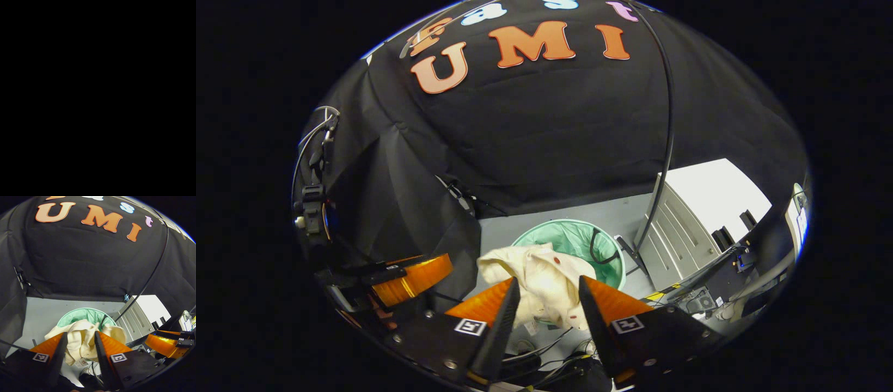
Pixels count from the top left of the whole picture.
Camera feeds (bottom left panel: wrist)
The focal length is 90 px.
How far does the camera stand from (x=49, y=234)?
478mm

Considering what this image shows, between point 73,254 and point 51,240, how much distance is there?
0.252 metres

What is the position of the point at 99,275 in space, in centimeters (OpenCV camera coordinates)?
(2.0, -21.7, 90.8)

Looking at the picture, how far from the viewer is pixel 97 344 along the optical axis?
10.6 centimetres

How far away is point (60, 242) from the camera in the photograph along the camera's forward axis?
567 millimetres

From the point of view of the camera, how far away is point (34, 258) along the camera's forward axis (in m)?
0.594

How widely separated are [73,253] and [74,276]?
0.916 feet

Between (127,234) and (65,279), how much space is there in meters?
0.845

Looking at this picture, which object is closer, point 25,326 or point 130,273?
point 25,326

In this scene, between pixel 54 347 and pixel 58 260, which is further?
pixel 58 260

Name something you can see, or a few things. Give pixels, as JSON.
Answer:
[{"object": "green laundry hamper", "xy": [85, 316]}, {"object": "cream clothes", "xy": [81, 338]}]

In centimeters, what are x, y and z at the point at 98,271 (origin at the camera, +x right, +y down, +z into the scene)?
(1.6, -26.3, 86.7)

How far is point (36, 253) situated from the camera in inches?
22.27

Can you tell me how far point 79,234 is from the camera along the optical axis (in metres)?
0.559

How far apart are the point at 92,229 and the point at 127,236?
1.117 ft

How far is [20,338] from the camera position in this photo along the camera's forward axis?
0.473 metres

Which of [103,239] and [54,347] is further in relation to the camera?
[103,239]

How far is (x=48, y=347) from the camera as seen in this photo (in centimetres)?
7.7
